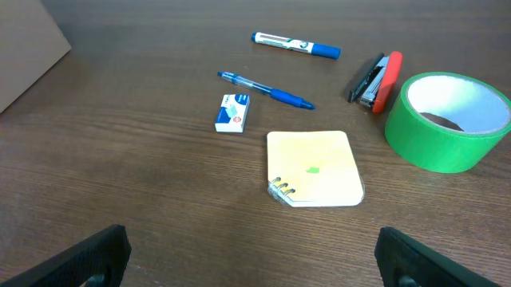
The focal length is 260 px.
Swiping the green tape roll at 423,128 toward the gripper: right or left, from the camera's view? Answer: left
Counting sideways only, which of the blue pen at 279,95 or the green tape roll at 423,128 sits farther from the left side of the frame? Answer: the green tape roll
